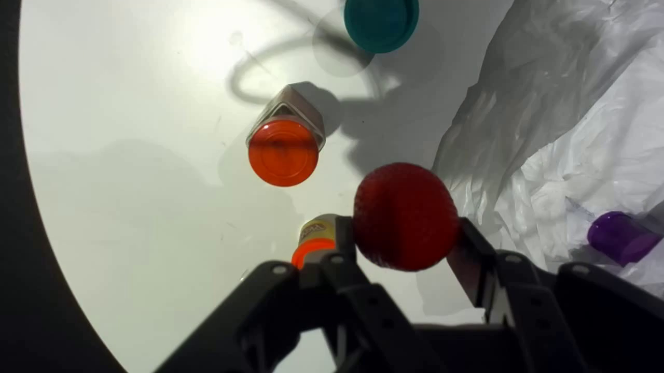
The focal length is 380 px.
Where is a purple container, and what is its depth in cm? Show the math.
Location: (620, 238)
Edges: (608, 257), (635, 218)
Size in the image = sqrt((635 - 608)**2 + (257 - 218)**2) = 47 px
Actual size ~ 4.9 cm
Depth = focal length * actual size / size in the image = 380 * 4.9 / 47 = 39.6 cm
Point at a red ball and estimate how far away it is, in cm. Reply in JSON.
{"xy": [404, 206], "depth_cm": 15.2}
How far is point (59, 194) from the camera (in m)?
0.35
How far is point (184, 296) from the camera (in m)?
0.40
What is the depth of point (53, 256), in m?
0.37
